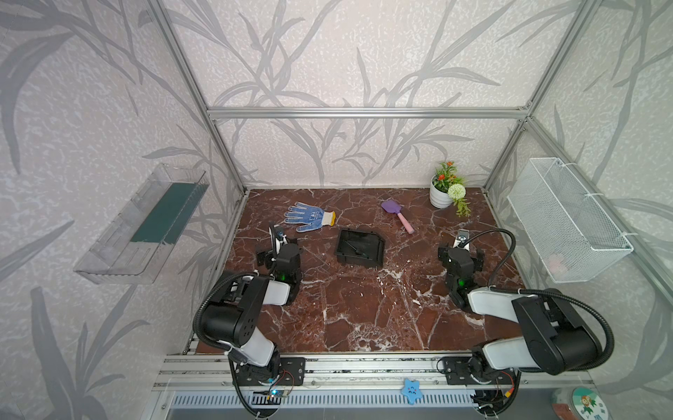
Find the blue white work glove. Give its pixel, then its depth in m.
(311, 218), 1.117 m
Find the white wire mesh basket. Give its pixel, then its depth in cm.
(571, 233), 65.6 cm
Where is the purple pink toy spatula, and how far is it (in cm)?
(389, 205), 116.9 cm
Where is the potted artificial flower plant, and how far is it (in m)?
(448, 188), 1.038 m
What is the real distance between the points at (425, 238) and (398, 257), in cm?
14.9
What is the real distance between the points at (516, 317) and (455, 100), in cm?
77.5
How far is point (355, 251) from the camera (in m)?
0.999
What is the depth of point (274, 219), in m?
1.120
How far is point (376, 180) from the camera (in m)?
1.255
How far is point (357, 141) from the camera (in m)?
1.090
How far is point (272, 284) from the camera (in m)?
0.603
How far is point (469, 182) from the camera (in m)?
1.264
